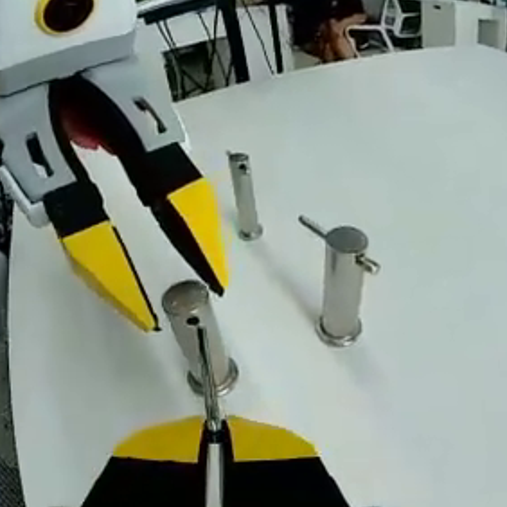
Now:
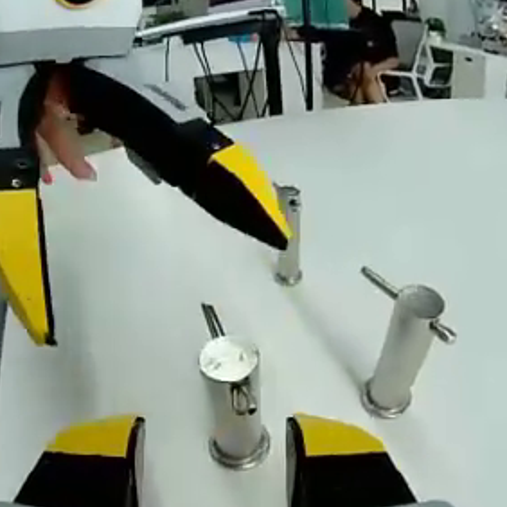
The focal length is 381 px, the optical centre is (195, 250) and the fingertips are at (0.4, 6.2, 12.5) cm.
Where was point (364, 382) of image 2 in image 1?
[318, 316]
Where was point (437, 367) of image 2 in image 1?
[380, 297]
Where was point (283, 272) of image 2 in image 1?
[245, 229]
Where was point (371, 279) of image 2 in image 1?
[307, 225]
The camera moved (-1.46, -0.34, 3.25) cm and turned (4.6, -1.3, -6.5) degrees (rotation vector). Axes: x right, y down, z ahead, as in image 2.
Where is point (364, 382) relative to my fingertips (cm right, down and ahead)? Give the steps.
In image 1: (318, 316)
Lens distortion: too large to triangulate
Depth by eye ≈ 17.2 cm
Right of the camera ≈ 8.5 cm
Down from the camera ≈ 6.7 cm
From the fingertips = (right, down, depth) - fingertips = (8.5, 6.7, 17.2) - (0.4, 6.2, 12.5) = (8.1, 0.5, 4.7) cm
If I closed now, would that point be between the fingertips? no
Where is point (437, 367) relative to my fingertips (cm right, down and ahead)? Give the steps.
In image 1: (380, 297)
Lens distortion: too large to triangulate
Depth by eye ≈ 16.8 cm
Right of the camera ≈ 13.0 cm
Down from the camera ≈ 6.3 cm
From the fingertips = (right, down, depth) - fingertips = (13.0, 6.3, 16.8) - (0.4, 6.2, 12.5) = (12.6, 0.1, 4.3) cm
If I closed now, would that point be between the fingertips? no
